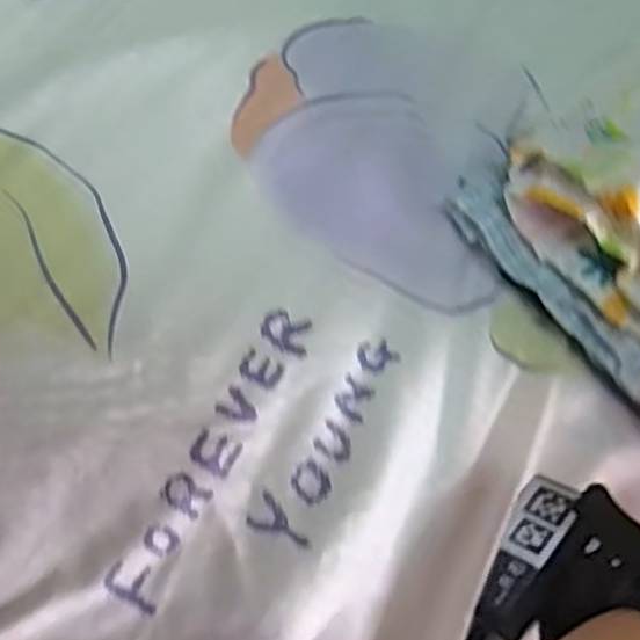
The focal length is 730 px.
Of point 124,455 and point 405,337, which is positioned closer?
point 124,455

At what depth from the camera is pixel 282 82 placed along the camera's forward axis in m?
0.412

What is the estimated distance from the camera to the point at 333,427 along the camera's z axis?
41.7cm

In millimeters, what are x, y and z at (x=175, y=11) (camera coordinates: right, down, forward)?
(-83, -182, 400)

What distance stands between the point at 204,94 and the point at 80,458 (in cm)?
21.0

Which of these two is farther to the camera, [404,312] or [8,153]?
[404,312]

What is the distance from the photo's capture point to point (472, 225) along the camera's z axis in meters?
0.419

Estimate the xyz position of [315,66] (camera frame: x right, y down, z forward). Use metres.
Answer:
(-0.002, -0.148, 0.417)

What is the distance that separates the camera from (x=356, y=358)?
0.420m

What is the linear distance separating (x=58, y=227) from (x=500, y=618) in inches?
10.43

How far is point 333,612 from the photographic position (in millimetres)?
412

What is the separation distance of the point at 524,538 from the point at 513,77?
260 millimetres

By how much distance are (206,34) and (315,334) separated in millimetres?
183

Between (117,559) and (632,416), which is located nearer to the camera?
(117,559)

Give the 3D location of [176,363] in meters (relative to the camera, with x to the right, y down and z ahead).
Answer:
(-0.078, 0.022, 0.396)

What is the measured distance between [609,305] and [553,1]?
0.624 ft

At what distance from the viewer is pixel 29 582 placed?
37.8 centimetres

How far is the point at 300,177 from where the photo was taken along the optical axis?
41.4cm

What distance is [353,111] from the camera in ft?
1.384

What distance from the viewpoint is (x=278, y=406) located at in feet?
1.340

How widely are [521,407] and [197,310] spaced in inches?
7.25
